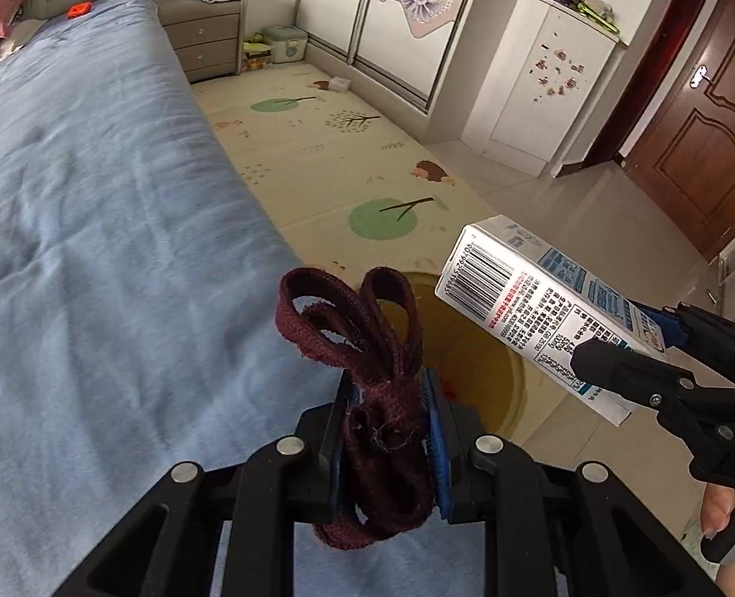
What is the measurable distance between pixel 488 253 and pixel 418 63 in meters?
1.347

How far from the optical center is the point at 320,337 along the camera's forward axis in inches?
4.05

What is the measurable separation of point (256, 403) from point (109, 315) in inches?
3.59

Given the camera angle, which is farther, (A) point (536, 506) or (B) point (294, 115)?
(B) point (294, 115)

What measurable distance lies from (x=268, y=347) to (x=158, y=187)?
0.476ft

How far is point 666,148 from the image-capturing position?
1.449 meters

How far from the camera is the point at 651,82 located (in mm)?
1268

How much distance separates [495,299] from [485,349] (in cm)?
41.9

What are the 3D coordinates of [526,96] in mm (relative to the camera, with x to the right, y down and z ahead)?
(590, -764, 1064)

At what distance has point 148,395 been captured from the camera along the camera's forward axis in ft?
0.412

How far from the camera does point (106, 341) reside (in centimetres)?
13.4

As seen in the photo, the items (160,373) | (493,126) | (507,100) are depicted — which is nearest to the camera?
(160,373)

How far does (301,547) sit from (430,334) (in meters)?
0.528

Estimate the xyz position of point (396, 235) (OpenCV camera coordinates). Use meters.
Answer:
(0.079, -0.172, 0.946)

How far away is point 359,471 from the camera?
0.088 metres

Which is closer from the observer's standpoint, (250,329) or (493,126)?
(250,329)

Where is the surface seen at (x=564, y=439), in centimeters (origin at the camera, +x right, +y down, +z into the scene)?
(47.2, 34.8, 70.9)

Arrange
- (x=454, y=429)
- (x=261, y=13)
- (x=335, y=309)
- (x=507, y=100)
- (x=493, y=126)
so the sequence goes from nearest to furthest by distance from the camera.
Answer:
(x=454, y=429)
(x=335, y=309)
(x=507, y=100)
(x=493, y=126)
(x=261, y=13)

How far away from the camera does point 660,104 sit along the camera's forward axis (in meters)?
1.342

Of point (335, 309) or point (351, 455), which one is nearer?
point (351, 455)

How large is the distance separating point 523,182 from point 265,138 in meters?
1.026

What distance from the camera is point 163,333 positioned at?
144 mm

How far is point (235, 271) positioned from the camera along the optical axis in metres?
0.175
